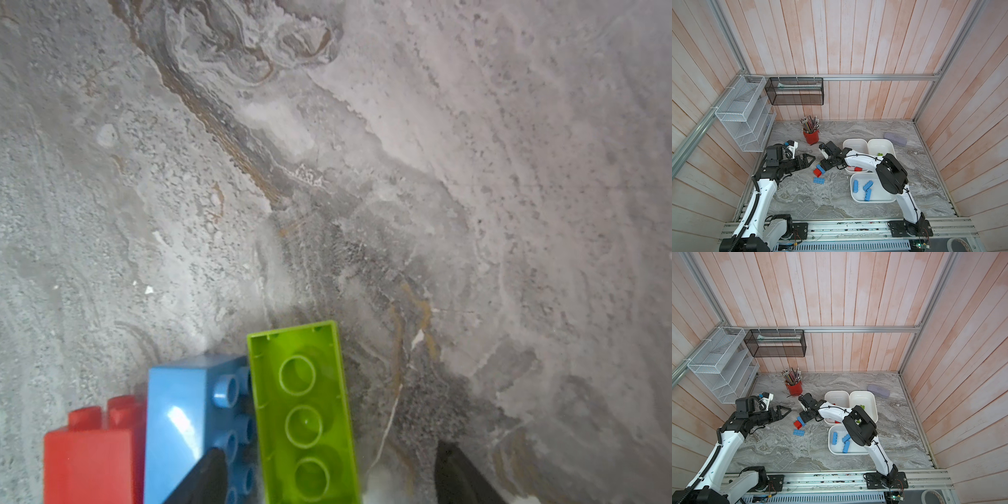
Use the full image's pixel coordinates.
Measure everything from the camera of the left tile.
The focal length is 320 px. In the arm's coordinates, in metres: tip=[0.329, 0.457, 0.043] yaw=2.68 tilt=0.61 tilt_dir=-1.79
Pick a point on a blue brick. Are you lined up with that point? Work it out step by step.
Blue brick: at (186, 411)
Where the gripper would land, going straight down: (331, 443)
Gap right in the picture ≈ -0.041 m
Gap up in the picture ≈ 0.014 m
Picture right, in the arm's axes = (cos(yaw), sin(yaw)) = (cos(2.68), sin(2.68)) = (-0.895, 0.445)
Picture up, in the arm's axes = (-sin(yaw), cos(yaw)) = (-0.445, -0.895)
Move = gap right × picture right + gap up × picture up = -0.041 × (-0.895, 0.445) + 0.014 × (-0.445, -0.895) = (0.030, -0.031) m
Goal = tip + move = (0.329, 0.457) + (0.030, -0.031) = (0.359, 0.426) m
Length of the move = √(0.030² + (-0.031)²) = 0.043 m
Lined up (within 0.02 m)? 0.043 ≥ 0.02, so no
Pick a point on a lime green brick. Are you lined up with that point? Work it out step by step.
Lime green brick: at (304, 426)
Where the gripper would land, going straight down: (331, 443)
Gap right in the picture ≈ -0.009 m
Gap up in the picture ≈ 0.005 m
Picture right, in the arm's axes = (cos(yaw), sin(yaw)) = (cos(2.68), sin(2.68)) = (-0.895, 0.445)
Picture up, in the arm's axes = (-sin(yaw), cos(yaw)) = (-0.445, -0.895)
Move = gap right × picture right + gap up × picture up = -0.009 × (-0.895, 0.445) + 0.005 × (-0.445, -0.895) = (0.006, -0.008) m
Goal = tip + move = (0.329, 0.457) + (0.006, -0.008) = (0.335, 0.449) m
Length of the move = √(0.006² + (-0.008)²) = 0.010 m
Lined up (within 0.02 m)? 0.010 < 0.02, so yes
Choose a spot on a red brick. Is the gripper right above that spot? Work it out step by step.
Red brick: at (89, 471)
Where the gripper would land, going straight down: (331, 443)
Gap right in the picture ≈ -0.074 m
Gap up in the picture ≈ -0.004 m
Picture right, in the arm's axes = (cos(yaw), sin(yaw)) = (cos(2.68), sin(2.68)) = (-0.895, 0.445)
Picture up, in the arm's axes = (-sin(yaw), cos(yaw)) = (-0.445, -0.895)
Move = gap right × picture right + gap up × picture up = -0.074 × (-0.895, 0.445) + (-0.004) × (-0.445, -0.895) = (0.068, -0.029) m
Goal = tip + move = (0.329, 0.457) + (0.068, -0.029) = (0.397, 0.428) m
Length of the move = √(0.068² + (-0.029)²) = 0.074 m
Lined up (within 0.02 m)? 0.074 ≥ 0.02, so no
